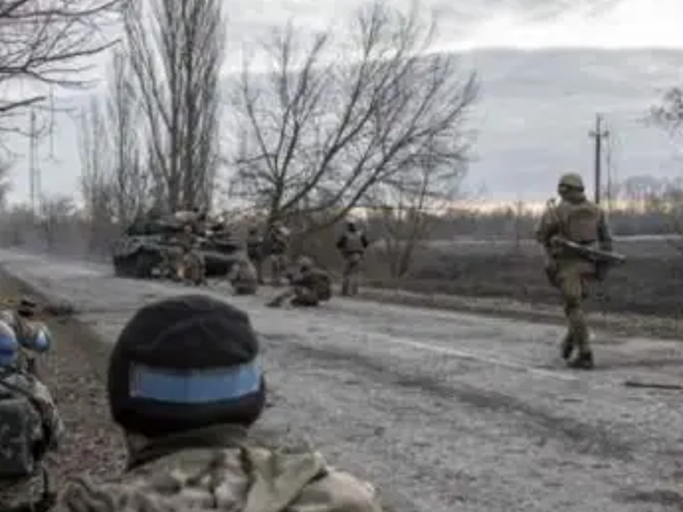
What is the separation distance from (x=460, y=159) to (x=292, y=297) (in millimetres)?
16088

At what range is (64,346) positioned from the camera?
51.9 ft

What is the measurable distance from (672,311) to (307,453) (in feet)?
62.4

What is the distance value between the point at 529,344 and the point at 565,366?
2281mm

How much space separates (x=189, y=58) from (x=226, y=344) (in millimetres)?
41986

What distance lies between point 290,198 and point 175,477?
37569 millimetres

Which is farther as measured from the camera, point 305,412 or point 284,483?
point 305,412

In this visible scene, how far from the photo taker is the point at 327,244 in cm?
4062

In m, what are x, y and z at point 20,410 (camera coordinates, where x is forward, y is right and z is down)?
(6.20, -1.68, 0.81)

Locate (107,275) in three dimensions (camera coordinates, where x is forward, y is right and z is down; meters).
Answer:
(41.16, -8.07, 0.68)

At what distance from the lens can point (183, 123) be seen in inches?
1732

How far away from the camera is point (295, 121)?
1534 inches

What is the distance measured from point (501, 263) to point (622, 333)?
2568 centimetres

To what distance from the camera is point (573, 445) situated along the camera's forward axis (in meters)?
7.84

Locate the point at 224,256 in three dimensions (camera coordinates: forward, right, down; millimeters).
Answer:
(33985, -3317, 1)

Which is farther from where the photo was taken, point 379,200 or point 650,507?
point 379,200

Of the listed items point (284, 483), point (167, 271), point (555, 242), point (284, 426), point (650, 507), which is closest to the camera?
point (284, 483)

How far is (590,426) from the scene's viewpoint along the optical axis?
8495 millimetres

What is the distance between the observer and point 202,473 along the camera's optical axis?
1625mm

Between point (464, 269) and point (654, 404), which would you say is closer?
point (654, 404)

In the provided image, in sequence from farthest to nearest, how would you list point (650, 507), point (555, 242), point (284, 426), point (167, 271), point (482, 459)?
point (167, 271)
point (555, 242)
point (284, 426)
point (482, 459)
point (650, 507)

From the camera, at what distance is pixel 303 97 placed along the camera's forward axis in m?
38.9

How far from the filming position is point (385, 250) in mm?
43235
